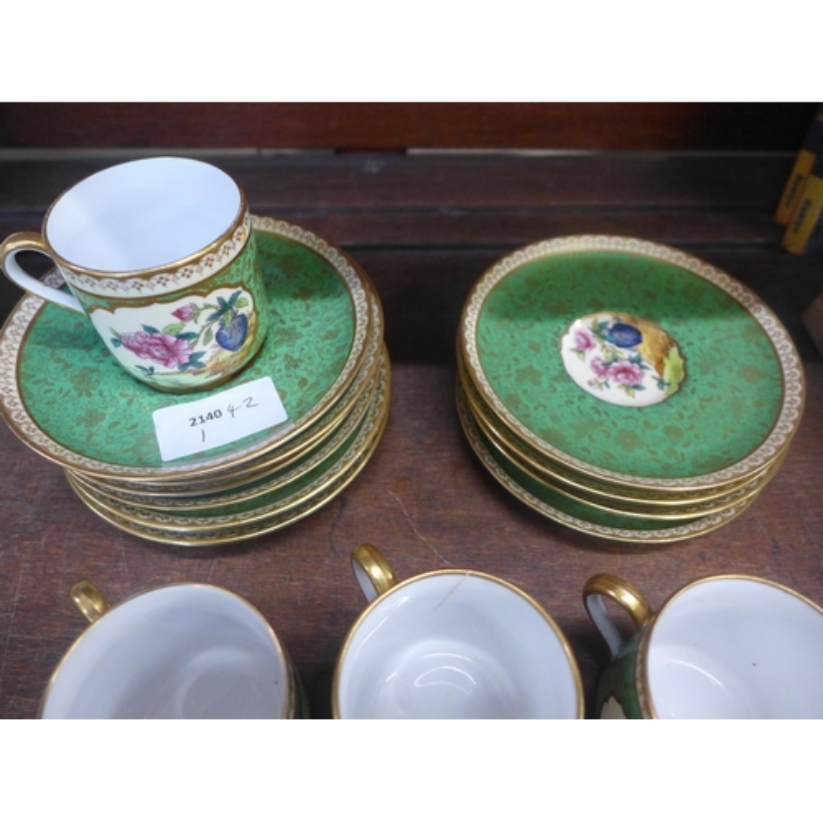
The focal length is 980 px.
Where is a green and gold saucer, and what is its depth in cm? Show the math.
Position in the image: (632, 351)
Edge pixels: (464, 305), (797, 423)
Size in pixels = √((797 - 464)² + (423 - 305)²) = 353 px
True size ≈ 10.3 cm
Distance from the camera = focal length · true size / size in pixels = 980 · 10.3 / 353 = 28.6 cm
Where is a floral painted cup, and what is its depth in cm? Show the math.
Position in the image: (451, 649)
Edge pixels: (349, 636), (576, 669)
Size in pixels = √((576 - 349)² + (669 - 636)²) = 229 px
True size ≈ 5.9 cm
Distance from the camera = focal length · true size / size in pixels = 980 · 5.9 / 229 = 25.2 cm
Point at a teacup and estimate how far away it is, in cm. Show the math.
Position in the image: (175, 659)
Edge pixels: (63, 659), (290, 662)
Size in pixels = √((290 - 63)² + (662 - 659)²) = 227 px
True size ≈ 5.8 cm
Distance from the camera = focal length · true size / size in pixels = 980 · 5.8 / 227 = 25.0 cm
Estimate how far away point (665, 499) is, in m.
0.255
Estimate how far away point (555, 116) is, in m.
0.342
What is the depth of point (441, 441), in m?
0.304
